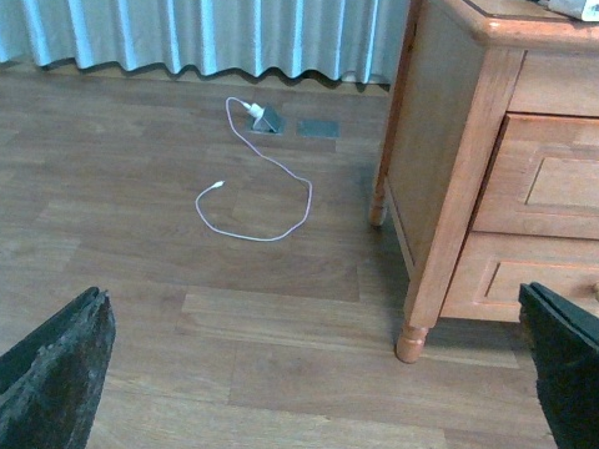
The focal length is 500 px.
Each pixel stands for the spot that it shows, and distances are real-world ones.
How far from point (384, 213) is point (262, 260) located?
11.49 inches

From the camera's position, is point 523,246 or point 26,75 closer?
point 523,246

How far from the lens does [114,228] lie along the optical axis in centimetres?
101.2

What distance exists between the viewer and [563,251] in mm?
631

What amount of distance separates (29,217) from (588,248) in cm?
100.8

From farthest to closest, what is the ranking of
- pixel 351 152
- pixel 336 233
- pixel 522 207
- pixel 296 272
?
1. pixel 351 152
2. pixel 336 233
3. pixel 296 272
4. pixel 522 207

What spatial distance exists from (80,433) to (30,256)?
3.155 ft

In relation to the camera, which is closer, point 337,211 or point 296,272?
point 296,272

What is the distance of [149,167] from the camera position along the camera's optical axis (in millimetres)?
1233

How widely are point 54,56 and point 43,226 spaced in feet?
3.29

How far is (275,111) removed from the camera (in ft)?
5.17

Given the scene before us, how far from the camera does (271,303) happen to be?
2.853 ft

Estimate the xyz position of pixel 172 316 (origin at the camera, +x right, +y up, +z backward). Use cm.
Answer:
(-21.2, -15.3, -82.6)

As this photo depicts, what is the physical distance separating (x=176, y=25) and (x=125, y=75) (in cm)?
32.1

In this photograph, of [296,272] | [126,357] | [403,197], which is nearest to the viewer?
[126,357]

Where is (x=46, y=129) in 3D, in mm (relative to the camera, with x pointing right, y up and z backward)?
(-737, 279, -1388)

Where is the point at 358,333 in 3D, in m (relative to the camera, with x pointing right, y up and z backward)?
(0.095, -0.177, -0.825)

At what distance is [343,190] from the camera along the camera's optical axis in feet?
3.96

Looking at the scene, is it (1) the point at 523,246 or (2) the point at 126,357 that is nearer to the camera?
(1) the point at 523,246

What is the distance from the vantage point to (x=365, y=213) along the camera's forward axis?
1.12 m

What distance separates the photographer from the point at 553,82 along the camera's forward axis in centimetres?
50.4

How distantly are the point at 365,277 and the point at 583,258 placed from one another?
0.39 meters

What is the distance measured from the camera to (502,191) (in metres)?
0.58
